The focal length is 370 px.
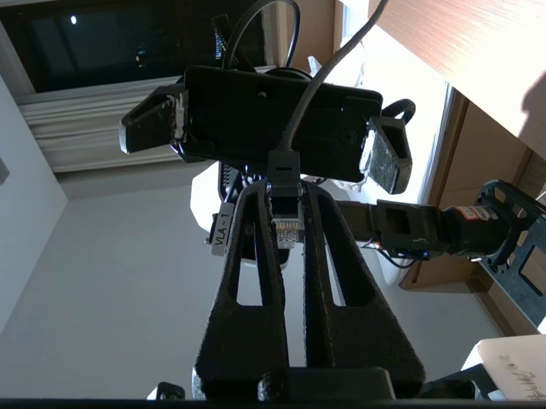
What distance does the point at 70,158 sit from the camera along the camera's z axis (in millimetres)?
2933

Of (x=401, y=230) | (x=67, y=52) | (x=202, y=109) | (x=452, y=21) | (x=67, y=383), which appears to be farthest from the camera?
(x=67, y=52)

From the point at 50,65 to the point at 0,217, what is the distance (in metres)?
1.244

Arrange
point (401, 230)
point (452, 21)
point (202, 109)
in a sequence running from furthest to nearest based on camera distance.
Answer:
point (452, 21), point (401, 230), point (202, 109)

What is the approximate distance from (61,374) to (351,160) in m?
2.226

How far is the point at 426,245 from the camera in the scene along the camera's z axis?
59.5cm

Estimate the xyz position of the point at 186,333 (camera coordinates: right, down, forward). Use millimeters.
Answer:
(-482, 711, 1989)

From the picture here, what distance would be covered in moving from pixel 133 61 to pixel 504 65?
9.108 feet

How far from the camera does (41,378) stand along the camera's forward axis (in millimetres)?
1870

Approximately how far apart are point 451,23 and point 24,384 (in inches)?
94.55

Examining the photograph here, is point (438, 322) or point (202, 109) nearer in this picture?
point (202, 109)

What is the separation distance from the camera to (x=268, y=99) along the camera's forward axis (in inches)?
8.30

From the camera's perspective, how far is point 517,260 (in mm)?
602

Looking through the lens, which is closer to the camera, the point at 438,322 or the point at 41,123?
the point at 438,322

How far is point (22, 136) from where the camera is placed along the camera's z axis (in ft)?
8.595

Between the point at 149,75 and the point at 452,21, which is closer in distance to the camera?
the point at 452,21

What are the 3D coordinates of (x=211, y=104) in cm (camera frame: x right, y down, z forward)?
(-3.7, -6.0, 21.7)

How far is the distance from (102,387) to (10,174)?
1.637 metres

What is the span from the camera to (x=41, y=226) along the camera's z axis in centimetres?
266.3

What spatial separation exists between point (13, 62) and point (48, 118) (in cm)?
44.5

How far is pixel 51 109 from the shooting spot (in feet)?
8.879

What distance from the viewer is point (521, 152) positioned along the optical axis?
152.5cm

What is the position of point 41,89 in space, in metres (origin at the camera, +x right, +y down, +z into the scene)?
(-1.854, -0.919, 2.818)
